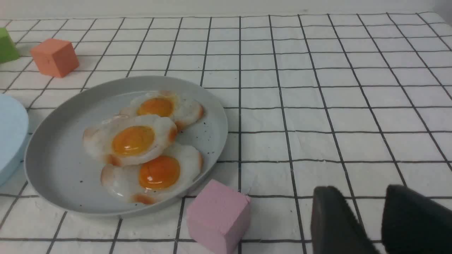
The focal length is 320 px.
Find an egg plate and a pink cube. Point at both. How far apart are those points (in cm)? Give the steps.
Egg plate: at (53, 158), depth ≈ 30.0 cm
Pink cube: at (218, 215), depth ≈ 22.0 cm
Gap in the image plane ≈ 16.1 cm
Depth gap = 30.0 - 22.0 = 8.0 cm
Straight-line distance = √(gap in the image plane² + depth gap²) = √(16.1² + 8.0²) = 18.0 cm
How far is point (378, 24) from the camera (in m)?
0.494
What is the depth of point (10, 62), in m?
0.444
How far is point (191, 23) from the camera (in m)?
0.517
